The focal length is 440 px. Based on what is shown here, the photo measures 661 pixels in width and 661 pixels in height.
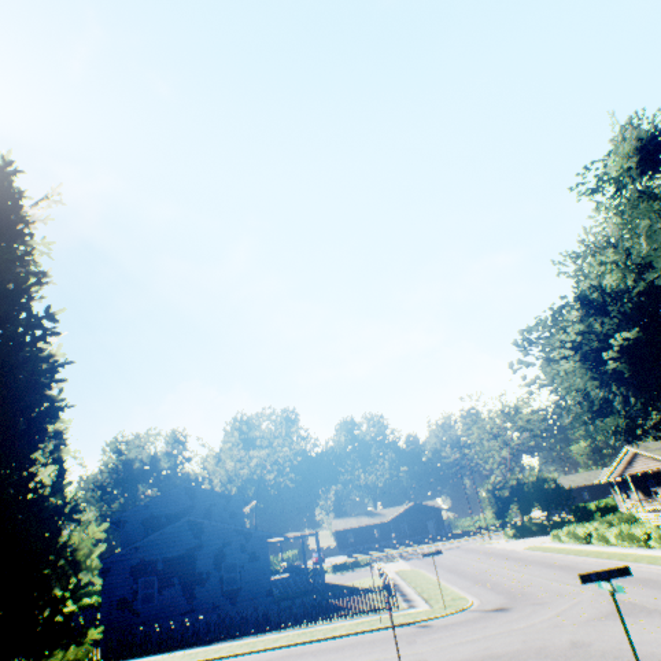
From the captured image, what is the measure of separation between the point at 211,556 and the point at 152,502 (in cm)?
1184

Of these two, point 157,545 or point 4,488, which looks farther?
point 157,545

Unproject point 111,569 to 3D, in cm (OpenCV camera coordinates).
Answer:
(-1336, 1464, 2595)

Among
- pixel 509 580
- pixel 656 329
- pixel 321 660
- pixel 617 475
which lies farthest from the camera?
pixel 617 475

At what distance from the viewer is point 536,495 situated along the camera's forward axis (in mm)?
52330

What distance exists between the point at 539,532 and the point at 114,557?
4571cm

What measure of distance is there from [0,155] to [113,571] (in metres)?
24.4

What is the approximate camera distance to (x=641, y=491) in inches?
1837

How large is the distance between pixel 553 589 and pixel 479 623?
6120mm

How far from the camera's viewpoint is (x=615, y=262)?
24322 mm

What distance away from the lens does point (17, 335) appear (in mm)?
9729

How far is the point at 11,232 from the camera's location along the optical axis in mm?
11983

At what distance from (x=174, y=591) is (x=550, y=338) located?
2697 centimetres

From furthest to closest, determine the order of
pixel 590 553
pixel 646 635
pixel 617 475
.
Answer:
pixel 617 475
pixel 590 553
pixel 646 635

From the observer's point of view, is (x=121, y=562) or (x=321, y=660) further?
(x=121, y=562)

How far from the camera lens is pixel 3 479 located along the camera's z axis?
9150 millimetres

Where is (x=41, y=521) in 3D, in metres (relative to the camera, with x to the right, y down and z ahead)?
(-5.83, 3.88, 8.58)

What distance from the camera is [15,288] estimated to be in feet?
35.9

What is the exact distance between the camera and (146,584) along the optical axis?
112ft

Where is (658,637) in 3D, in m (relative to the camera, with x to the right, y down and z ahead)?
(9.01, 8.46, 12.05)

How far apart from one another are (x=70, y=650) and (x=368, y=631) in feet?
41.7

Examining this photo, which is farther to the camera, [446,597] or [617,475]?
[617,475]

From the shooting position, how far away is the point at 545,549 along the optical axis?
115 ft
